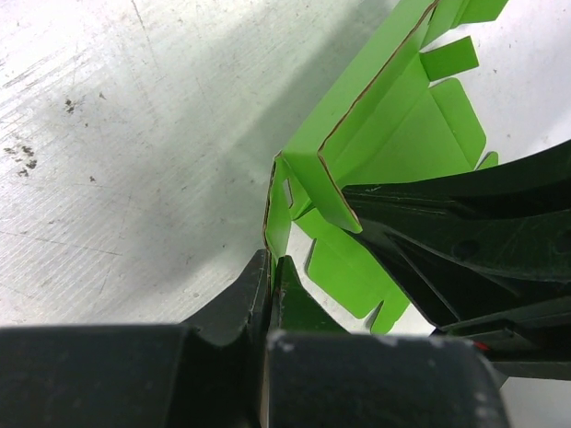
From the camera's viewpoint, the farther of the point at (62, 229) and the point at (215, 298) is the point at (62, 229).
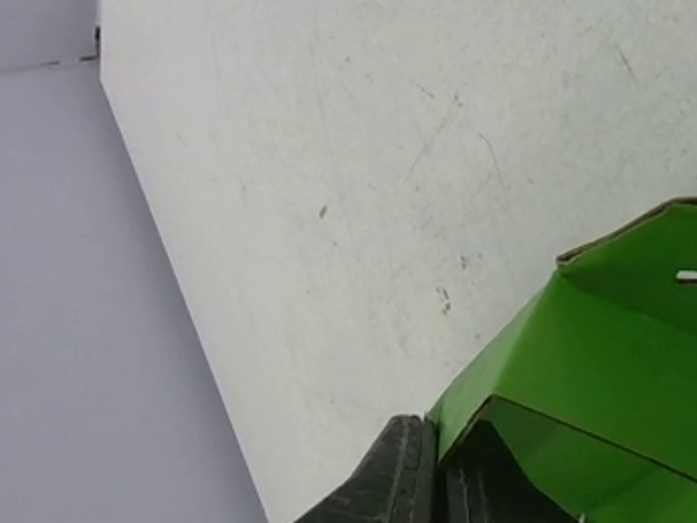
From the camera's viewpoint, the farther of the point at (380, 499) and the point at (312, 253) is the point at (312, 253).
